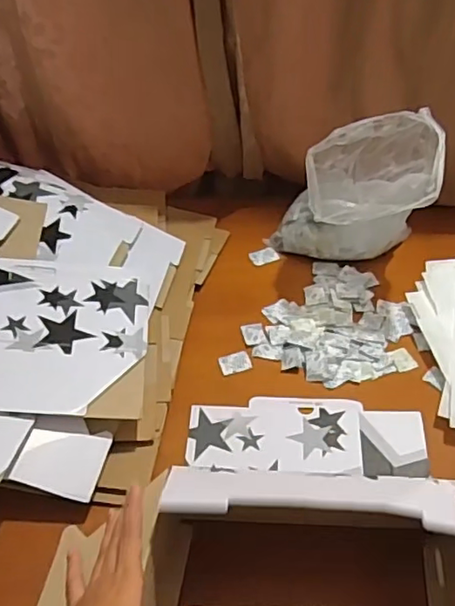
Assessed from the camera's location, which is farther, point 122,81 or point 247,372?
point 122,81

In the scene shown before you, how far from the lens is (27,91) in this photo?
0.85m

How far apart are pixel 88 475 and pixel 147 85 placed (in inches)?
20.79

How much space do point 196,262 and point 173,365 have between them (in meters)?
0.19

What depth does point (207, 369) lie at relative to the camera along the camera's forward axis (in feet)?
2.47

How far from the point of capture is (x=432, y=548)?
571 mm

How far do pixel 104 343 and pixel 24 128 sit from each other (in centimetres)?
42.8

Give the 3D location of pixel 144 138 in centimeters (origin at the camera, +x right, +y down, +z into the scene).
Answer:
(-12.4, -24.6, 89.7)

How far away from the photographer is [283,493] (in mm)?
488

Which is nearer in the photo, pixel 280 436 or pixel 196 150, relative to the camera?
pixel 280 436

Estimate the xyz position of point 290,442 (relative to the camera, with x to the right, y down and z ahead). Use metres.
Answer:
(0.075, 0.165, 0.680)

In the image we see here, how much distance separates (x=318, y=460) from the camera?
0.66 m

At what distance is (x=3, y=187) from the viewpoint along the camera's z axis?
826 mm

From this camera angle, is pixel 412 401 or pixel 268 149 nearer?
pixel 412 401

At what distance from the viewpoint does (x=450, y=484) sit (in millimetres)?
526

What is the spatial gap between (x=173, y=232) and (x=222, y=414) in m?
0.33

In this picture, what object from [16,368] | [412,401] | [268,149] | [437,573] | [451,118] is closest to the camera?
[437,573]

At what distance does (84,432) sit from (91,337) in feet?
0.35

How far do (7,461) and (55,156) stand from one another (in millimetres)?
541

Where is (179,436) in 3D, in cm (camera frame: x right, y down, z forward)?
(-5.7, 15.8, 68.5)

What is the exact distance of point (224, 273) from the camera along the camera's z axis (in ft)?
2.85

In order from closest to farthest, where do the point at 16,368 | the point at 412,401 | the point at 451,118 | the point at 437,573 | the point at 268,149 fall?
the point at 437,573 < the point at 16,368 < the point at 412,401 < the point at 451,118 < the point at 268,149

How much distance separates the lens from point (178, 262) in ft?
2.79
